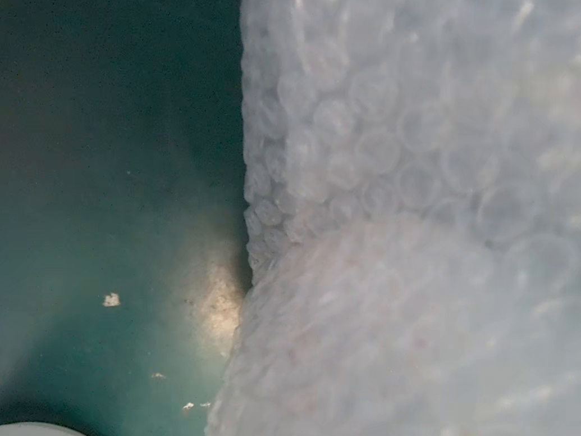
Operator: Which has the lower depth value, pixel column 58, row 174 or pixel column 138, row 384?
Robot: pixel column 58, row 174
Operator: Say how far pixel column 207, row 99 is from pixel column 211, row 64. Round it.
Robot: 0.01 metres
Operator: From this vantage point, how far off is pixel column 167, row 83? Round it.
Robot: 0.11 metres
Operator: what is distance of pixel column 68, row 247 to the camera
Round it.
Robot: 0.13 metres
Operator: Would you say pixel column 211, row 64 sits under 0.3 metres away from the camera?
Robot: yes
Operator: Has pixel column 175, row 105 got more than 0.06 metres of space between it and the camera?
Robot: yes
